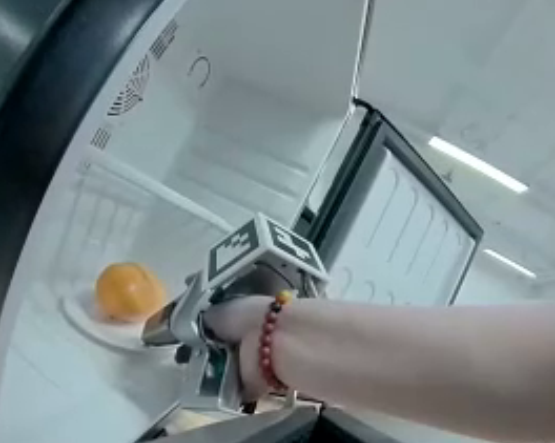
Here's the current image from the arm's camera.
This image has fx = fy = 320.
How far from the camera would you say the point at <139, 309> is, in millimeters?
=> 350
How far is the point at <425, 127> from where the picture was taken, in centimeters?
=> 404.5
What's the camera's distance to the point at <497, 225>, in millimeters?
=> 4771
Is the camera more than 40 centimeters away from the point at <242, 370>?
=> No.
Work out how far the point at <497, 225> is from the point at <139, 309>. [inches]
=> 233.9
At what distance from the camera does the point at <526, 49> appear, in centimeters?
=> 227.0
